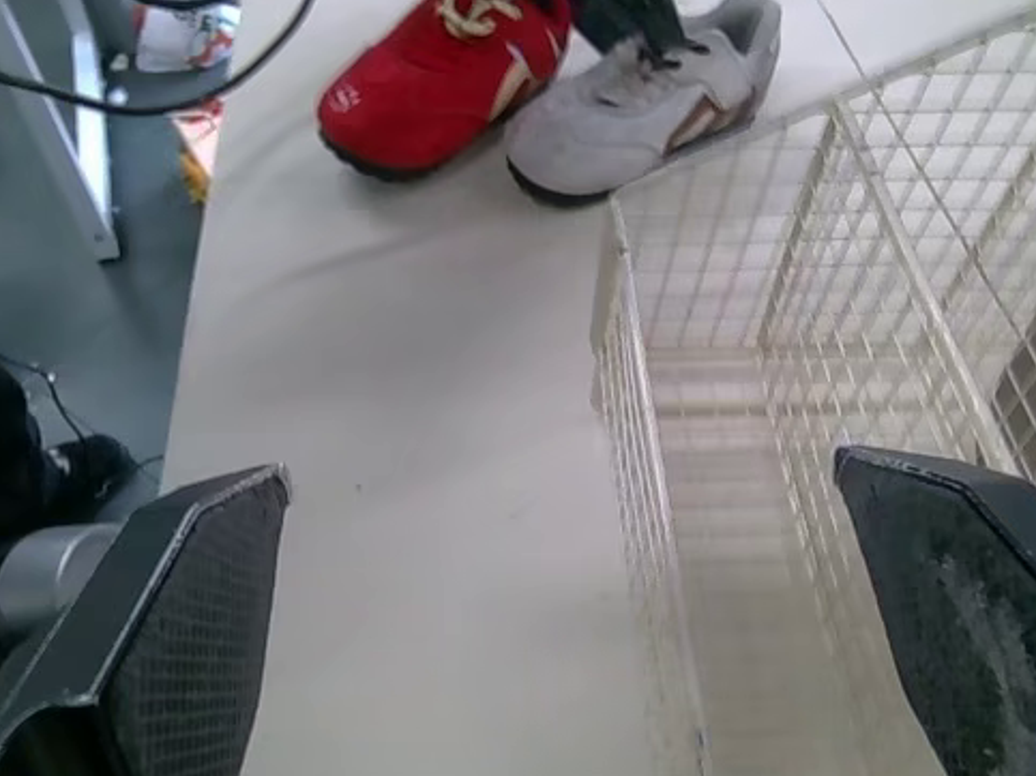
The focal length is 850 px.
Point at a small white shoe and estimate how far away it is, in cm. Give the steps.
Position in the image: (608, 123)
Opposite edges: (510, 170), (777, 37)
Size in pixels = sqrt((777 - 510)^2 + (170 - 37)^2) = 298 px
Physical size ≈ 14.9 cm
Depth = focal length * physical size / size in pixels = 850 * 14.9 / 298 = 42.5 cm
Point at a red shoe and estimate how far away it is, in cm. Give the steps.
Position in the image: (475, 48)
Opposite edges: (348, 162), (530, 2)
Size in pixels = sqrt((530 - 348)^2 + (162 - 2)^2) = 242 px
Physical size ≈ 12.4 cm
Depth = focal length * physical size / size in pixels = 850 * 12.4 / 242 = 43.6 cm
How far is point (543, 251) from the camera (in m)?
0.414
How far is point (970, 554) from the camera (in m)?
0.073
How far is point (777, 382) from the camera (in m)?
0.369
